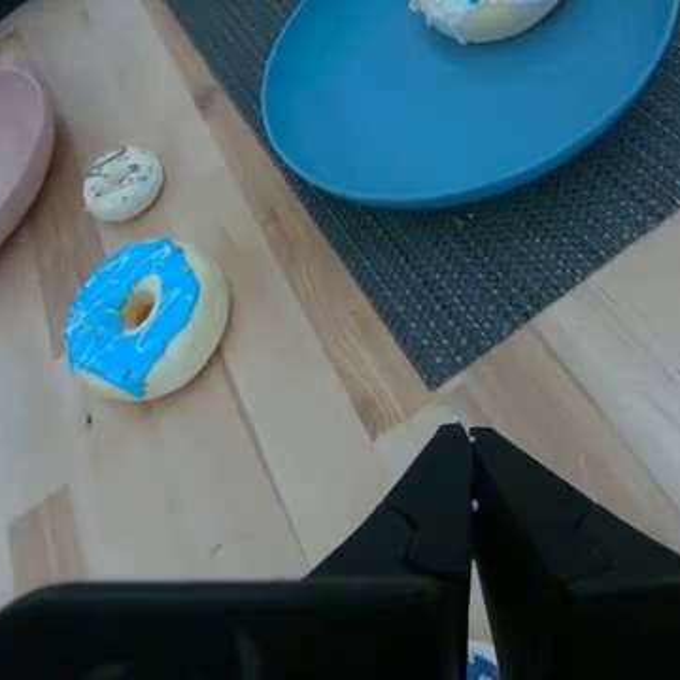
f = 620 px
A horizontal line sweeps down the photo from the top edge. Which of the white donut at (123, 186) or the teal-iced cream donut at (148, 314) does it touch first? the white donut
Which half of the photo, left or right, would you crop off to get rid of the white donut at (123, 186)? left
